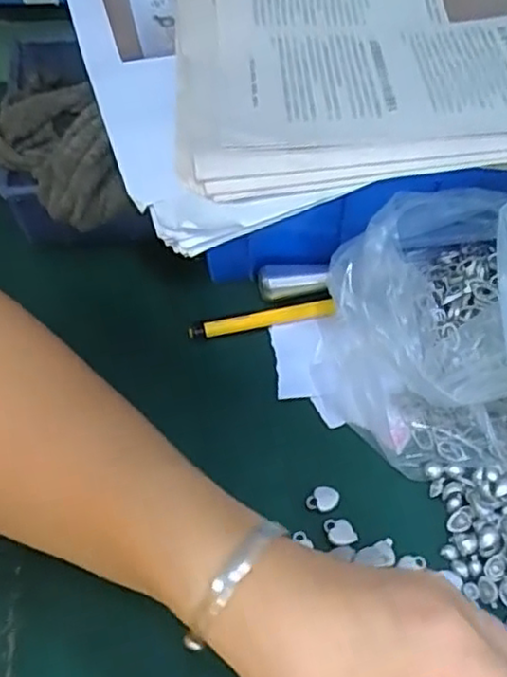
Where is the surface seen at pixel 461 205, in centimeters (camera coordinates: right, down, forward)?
(11.5, -7.3, 35.8)

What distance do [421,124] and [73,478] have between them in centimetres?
23.2

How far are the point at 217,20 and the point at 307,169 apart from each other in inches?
5.02

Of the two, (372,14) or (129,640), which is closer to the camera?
(129,640)

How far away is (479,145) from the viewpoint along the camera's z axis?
32.3 cm

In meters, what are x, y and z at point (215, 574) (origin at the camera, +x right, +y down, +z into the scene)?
(-0.013, 0.082, 0.232)

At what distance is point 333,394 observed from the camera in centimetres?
36.9

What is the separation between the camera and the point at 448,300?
14.33 inches

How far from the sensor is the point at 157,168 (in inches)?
13.48

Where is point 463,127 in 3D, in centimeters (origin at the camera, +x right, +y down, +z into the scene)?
(10.6, -10.5, 32.9)

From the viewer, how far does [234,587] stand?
228mm

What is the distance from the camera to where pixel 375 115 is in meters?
0.34

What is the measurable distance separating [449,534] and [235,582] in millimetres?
142

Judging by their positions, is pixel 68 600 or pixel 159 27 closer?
pixel 68 600

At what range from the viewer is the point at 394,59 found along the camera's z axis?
1.218 feet

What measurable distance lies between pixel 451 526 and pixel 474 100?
21.8cm

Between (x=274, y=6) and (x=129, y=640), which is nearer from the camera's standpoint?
(x=129, y=640)

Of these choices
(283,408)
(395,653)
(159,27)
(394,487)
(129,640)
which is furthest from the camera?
(159,27)

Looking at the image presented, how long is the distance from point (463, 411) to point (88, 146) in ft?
0.81

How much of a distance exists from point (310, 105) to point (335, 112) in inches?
0.55

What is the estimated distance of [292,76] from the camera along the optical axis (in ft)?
1.20

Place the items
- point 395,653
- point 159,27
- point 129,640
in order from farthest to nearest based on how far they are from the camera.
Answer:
point 159,27 → point 129,640 → point 395,653

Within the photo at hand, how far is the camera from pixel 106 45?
1.346 ft
